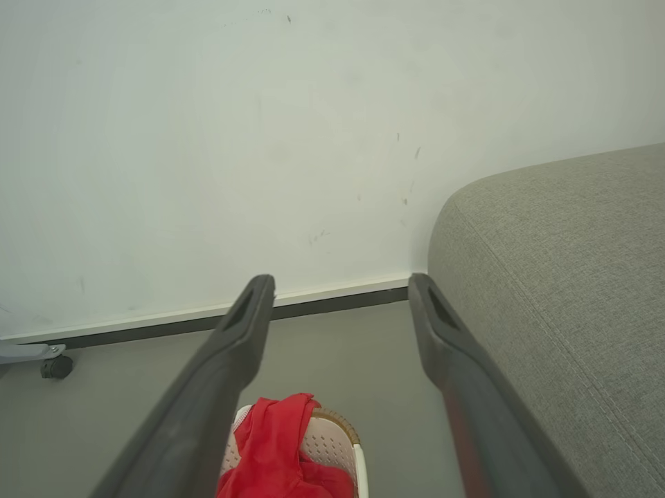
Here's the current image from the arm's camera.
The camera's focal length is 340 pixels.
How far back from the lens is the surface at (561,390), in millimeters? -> 237 millimeters
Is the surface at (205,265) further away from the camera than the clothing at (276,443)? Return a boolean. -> true
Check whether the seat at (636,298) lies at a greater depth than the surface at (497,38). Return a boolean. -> false
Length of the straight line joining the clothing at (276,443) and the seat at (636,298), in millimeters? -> 418 millimeters
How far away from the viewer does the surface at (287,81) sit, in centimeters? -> 58.2 centimeters
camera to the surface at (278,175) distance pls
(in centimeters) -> 65.9 centimeters
